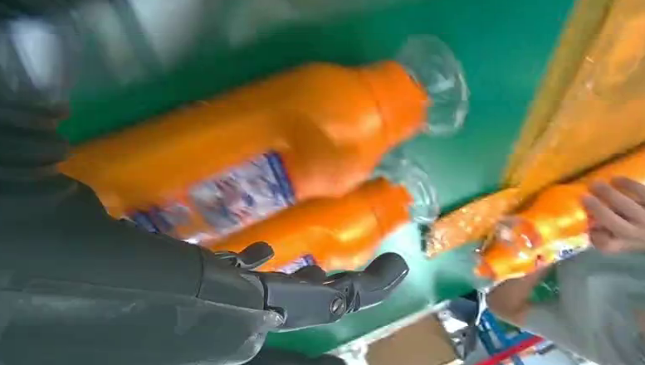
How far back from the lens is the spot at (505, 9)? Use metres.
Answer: ~0.243 m
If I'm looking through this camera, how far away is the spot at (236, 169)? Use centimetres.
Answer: ~18.7 cm
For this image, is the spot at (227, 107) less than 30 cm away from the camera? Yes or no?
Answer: yes
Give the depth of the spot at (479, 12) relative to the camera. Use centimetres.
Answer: ~23.7 cm
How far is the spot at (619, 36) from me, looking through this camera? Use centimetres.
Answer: ~30.3 cm
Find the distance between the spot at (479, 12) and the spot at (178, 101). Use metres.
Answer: ~0.201 m
